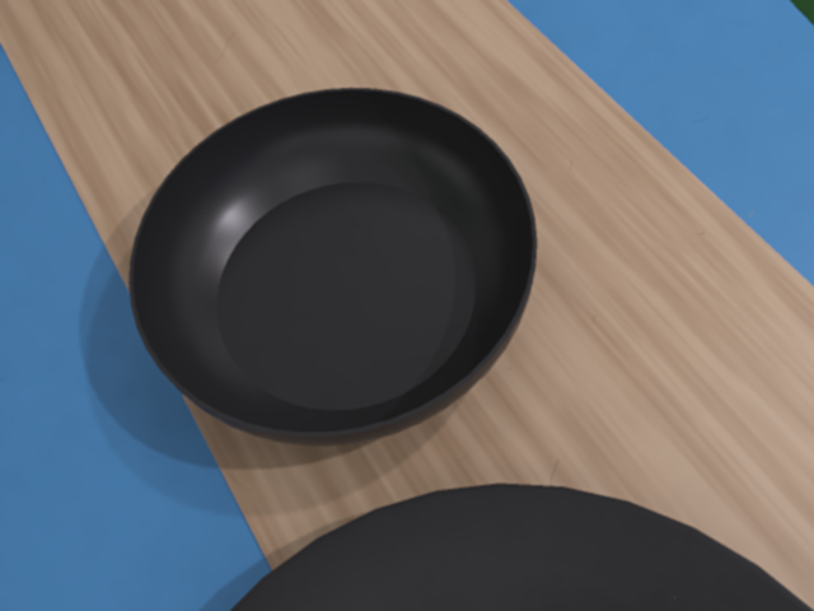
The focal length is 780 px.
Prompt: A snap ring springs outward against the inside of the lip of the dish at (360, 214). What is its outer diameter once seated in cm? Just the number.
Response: 14.5

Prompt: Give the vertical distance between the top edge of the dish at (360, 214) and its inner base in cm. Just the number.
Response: 3.4

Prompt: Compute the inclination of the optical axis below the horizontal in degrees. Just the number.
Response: 61

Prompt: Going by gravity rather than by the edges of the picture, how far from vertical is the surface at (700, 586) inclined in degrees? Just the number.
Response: 68

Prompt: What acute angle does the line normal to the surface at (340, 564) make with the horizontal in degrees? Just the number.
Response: 68

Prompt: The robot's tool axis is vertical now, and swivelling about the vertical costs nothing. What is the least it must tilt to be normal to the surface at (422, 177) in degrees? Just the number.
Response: 35

